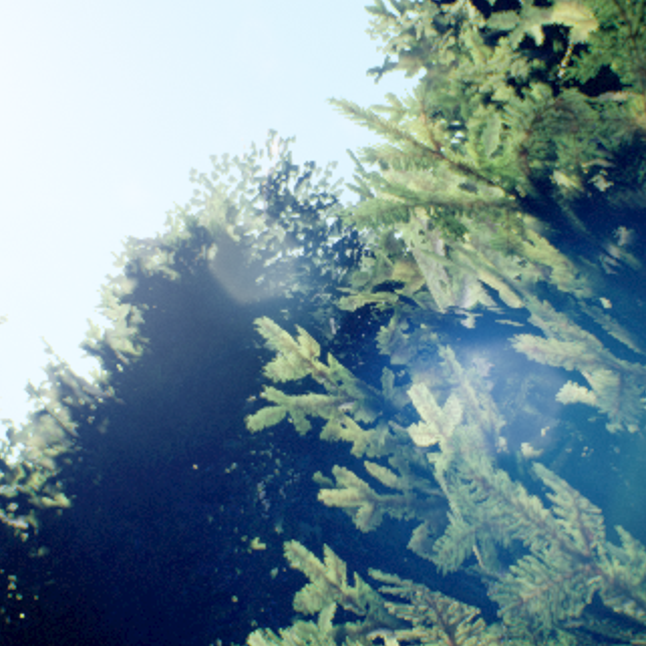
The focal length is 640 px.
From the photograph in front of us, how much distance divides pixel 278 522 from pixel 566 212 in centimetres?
1838

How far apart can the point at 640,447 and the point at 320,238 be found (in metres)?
21.8

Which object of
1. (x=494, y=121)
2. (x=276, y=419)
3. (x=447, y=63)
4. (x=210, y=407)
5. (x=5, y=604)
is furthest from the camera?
(x=210, y=407)

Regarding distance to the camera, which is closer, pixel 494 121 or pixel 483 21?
pixel 494 121

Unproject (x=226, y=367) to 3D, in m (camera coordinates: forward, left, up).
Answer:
(12.67, 1.84, -0.85)

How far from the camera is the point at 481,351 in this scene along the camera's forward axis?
5.09 metres

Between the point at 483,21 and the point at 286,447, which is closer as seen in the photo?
the point at 483,21

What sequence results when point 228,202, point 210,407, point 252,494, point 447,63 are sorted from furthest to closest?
point 228,202, point 252,494, point 210,407, point 447,63

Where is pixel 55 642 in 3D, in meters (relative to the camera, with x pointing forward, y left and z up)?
(9.86, 3.93, -4.73)

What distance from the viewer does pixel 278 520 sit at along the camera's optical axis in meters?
20.7

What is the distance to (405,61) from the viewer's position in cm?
1307

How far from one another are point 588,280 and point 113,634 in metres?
9.61

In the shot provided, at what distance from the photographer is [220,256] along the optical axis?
15246 millimetres

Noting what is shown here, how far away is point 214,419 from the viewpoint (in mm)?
12951

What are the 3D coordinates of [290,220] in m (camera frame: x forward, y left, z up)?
(25.36, 1.19, 4.05)

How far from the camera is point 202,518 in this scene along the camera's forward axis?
42.8 feet

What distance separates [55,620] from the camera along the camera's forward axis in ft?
32.4

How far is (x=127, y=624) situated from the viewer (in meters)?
10.4

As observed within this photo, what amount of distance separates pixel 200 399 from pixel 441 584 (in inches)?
258

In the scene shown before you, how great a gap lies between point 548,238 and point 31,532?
9.94 meters

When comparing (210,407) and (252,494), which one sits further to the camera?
(252,494)

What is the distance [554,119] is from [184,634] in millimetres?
9542

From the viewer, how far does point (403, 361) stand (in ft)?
18.0
